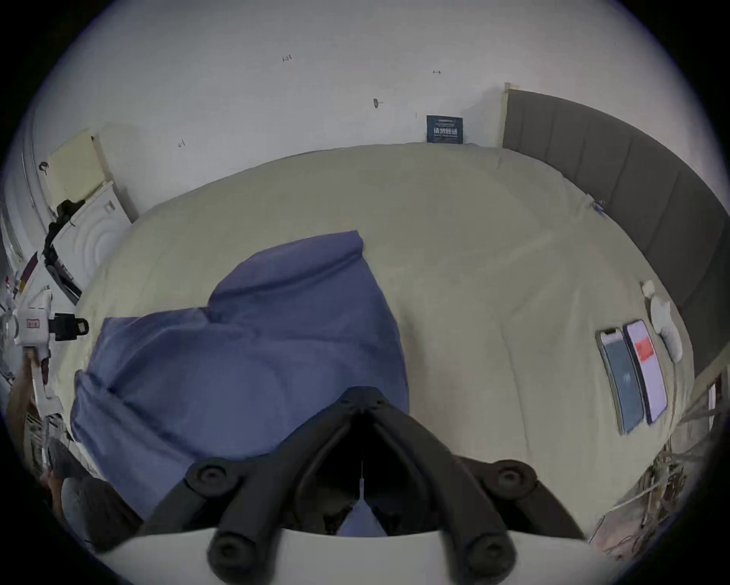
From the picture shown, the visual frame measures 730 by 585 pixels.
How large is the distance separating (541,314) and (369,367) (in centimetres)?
20.6

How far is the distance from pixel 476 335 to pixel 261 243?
339mm

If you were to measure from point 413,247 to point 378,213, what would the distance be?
0.349 feet

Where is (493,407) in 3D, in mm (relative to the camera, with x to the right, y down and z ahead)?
(112, 101, 151)

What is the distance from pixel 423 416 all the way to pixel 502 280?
18.6 centimetres

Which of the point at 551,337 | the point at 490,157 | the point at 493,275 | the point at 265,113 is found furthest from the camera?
the point at 265,113

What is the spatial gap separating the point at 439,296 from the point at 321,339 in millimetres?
134

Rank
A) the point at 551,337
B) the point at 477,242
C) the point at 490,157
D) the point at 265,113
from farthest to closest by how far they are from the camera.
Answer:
the point at 265,113 > the point at 490,157 > the point at 477,242 > the point at 551,337

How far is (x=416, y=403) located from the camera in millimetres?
165

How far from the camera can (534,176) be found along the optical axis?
16.89 inches

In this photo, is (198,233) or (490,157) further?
(490,157)

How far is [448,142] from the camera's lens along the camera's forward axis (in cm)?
81.2

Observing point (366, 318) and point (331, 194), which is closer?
point (366, 318)

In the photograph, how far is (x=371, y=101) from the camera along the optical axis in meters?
0.681

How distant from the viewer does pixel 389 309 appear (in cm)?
22.3

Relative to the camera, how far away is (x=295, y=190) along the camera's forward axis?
468 mm

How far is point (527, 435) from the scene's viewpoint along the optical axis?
0.419 feet

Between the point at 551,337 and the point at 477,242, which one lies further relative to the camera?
the point at 477,242

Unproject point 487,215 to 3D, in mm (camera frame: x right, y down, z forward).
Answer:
(212, -133, 320)

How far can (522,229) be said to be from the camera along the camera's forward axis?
28.9 centimetres

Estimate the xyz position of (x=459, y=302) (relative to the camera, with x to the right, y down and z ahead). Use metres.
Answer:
(0.103, 0.010, 0.222)

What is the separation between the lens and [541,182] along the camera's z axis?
0.401m

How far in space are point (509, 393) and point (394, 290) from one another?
160mm
